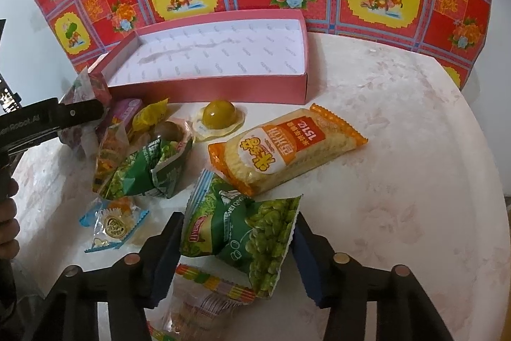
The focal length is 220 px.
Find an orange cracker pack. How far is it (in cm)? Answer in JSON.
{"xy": [295, 143], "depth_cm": 13.3}
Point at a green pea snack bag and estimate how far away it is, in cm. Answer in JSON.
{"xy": [250, 234], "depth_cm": 9.9}
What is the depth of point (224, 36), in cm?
27.8
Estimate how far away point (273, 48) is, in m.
0.240
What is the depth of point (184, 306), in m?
0.091
